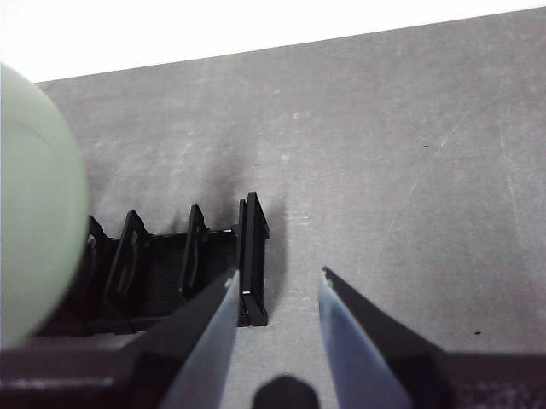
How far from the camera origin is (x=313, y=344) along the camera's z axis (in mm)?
381

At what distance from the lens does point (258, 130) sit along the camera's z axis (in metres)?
0.581

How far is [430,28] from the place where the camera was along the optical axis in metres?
0.665

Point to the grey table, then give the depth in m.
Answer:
(409, 170), 0.487 m

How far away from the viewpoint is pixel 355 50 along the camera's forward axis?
0.662 m

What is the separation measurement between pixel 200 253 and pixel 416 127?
335 mm

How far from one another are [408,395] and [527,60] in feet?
2.175

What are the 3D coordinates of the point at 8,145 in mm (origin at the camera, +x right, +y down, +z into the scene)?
(-161, -34, 229)

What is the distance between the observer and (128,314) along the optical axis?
1.317 ft

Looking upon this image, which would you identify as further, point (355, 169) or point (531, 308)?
point (355, 169)

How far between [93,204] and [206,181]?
163mm

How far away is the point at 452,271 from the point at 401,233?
0.066 m

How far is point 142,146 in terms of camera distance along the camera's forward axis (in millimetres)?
602

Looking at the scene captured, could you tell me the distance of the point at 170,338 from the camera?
0.083 meters

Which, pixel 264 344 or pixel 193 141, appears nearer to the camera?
pixel 264 344

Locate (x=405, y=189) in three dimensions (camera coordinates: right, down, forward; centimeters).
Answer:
(15.4, -1.7, 47.1)

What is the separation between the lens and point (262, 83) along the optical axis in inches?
25.59

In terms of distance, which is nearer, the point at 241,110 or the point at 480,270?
the point at 480,270
